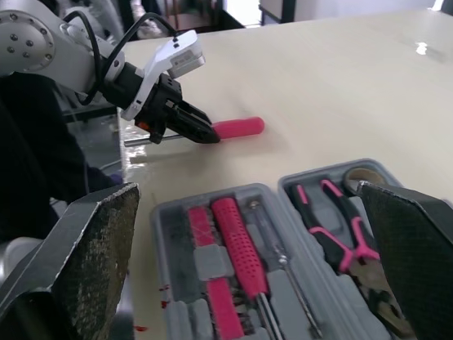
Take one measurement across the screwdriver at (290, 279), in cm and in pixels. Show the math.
True span ~ 12.9 cm
Opposite edges: (252, 201), (320, 338)
Span in the image = sqrt((320 - 252)**2 + (338 - 201)**2) = 153 px
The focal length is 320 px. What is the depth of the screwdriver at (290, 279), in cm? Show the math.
Depth = focal length * true span / span in the image = 320 * 12.9 / 153 = 27.0 cm
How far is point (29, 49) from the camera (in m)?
0.284
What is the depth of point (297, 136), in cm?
40.5
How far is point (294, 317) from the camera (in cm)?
22.4
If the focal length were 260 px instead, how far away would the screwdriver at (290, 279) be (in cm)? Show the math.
Depth = focal length * true span / span in the image = 260 * 12.9 / 153 = 21.9 cm
